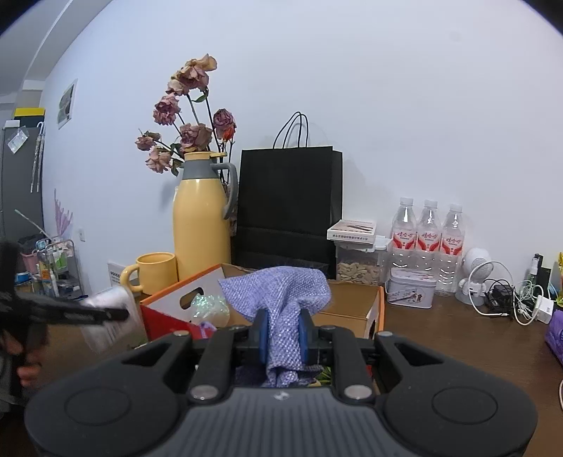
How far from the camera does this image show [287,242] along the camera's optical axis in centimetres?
63.6

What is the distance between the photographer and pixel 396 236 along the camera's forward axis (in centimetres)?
57.9

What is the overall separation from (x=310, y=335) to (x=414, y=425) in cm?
6.3

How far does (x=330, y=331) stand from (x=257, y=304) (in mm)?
50

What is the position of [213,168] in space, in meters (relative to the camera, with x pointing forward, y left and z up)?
(0.564, 0.156, 0.195)

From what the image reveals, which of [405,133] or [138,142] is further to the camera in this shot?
[138,142]

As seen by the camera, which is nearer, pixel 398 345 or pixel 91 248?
pixel 398 345

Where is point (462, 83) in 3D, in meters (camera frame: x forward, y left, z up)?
(0.442, -0.465, 0.439)

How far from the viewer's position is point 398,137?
0.564 m

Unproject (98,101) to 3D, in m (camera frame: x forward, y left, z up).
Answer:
(1.053, 1.075, 0.898)

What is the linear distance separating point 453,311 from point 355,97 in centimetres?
58.2

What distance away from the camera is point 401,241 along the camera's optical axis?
1.888 feet

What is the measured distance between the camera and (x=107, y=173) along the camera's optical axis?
3.618 ft

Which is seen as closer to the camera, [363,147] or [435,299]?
[435,299]

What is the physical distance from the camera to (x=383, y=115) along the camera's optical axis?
1.852ft

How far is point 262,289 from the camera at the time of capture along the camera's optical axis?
0.144 metres

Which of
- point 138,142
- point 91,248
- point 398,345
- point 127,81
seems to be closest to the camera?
point 398,345

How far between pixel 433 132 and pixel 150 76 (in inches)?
44.53

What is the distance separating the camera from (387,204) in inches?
24.41

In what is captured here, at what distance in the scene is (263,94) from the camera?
681mm

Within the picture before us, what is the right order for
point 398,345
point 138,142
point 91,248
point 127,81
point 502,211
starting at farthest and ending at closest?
point 91,248, point 127,81, point 138,142, point 502,211, point 398,345

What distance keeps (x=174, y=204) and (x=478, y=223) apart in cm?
75.4

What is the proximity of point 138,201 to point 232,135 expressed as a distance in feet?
2.406
